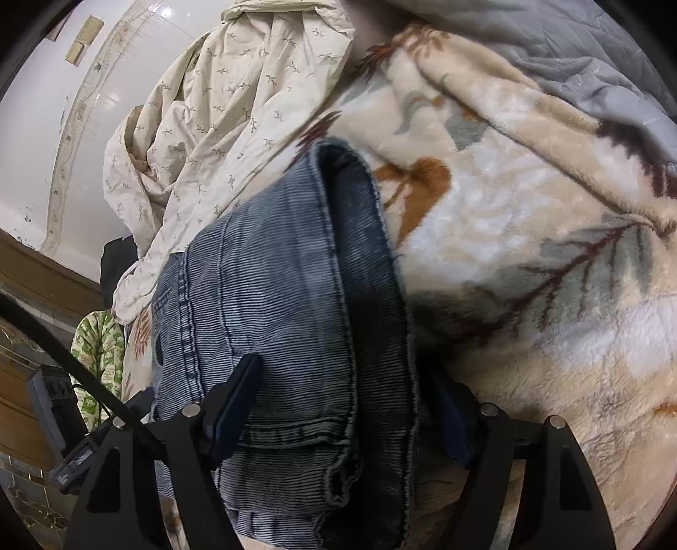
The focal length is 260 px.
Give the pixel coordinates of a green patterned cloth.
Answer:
[100, 356]

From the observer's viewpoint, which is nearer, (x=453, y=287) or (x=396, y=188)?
(x=453, y=287)

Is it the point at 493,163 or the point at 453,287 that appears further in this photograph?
the point at 493,163

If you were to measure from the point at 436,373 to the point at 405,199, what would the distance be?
0.352ft

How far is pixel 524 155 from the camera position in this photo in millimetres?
113

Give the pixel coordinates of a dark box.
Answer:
[51,402]

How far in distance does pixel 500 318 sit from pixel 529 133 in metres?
0.13

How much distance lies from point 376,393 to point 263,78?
0.43 m

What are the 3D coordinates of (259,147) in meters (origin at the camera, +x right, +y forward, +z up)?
(-0.109, 0.311, 0.199)

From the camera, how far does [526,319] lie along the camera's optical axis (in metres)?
0.08

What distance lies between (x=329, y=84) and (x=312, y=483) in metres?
0.39

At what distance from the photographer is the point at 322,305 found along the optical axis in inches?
4.41

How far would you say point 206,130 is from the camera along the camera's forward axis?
36.1cm

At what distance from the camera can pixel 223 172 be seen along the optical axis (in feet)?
1.12

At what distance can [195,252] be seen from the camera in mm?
147

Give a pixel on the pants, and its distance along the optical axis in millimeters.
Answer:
(279, 305), 117 millimeters

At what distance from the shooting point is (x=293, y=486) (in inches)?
3.17

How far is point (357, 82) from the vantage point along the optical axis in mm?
271

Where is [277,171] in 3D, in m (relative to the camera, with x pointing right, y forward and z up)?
(-0.074, 0.288, 0.145)

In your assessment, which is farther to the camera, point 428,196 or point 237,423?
point 428,196
